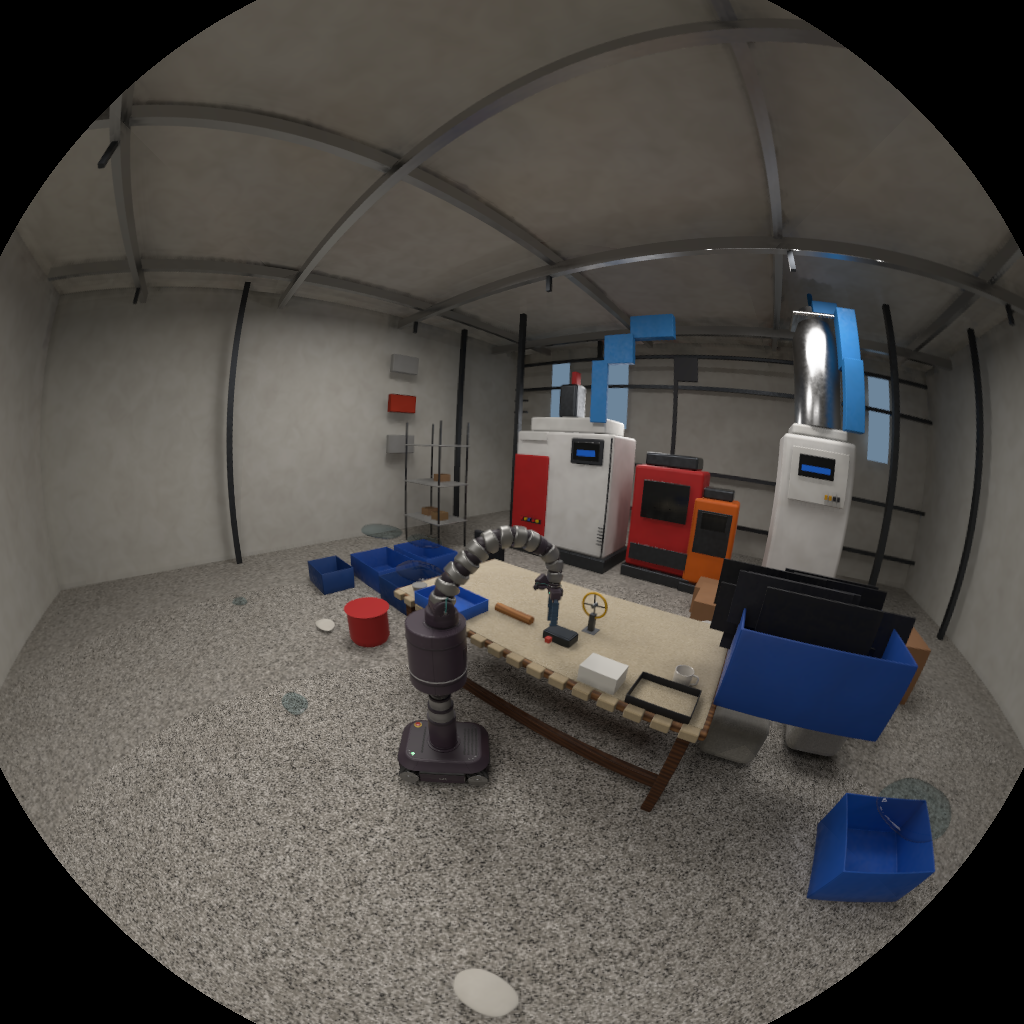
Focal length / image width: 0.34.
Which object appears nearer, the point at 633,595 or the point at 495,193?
the point at 495,193

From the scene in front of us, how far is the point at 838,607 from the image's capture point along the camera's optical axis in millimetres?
954

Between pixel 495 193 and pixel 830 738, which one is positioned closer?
pixel 830 738

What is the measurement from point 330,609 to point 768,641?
155.63 inches

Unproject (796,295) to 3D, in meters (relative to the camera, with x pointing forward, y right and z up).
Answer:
(3.020, 4.061, 3.090)

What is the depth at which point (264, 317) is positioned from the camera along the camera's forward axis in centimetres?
404.2

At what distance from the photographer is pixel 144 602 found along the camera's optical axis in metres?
2.486

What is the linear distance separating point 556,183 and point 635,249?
1.266m

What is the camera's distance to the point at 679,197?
80.41 inches

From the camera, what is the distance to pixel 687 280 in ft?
12.143

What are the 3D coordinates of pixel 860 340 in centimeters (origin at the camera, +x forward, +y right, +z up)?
(304.8, 573.7, 282.3)

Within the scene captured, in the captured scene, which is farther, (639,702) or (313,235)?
(313,235)

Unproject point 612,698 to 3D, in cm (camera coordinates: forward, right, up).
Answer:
(136.2, 45.6, -84.5)

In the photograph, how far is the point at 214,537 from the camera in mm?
4117

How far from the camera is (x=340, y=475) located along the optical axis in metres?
5.849

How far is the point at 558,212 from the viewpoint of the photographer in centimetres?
269.1

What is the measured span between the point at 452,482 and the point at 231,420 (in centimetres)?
392.4

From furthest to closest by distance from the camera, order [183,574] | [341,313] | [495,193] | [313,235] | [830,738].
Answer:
1. [341,313]
2. [183,574]
3. [313,235]
4. [495,193]
5. [830,738]

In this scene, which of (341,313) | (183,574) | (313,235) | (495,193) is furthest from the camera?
(341,313)

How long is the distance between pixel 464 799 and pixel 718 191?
5047mm

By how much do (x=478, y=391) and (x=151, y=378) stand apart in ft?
23.248

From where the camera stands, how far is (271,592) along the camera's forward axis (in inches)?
140.89

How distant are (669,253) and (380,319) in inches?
210.81
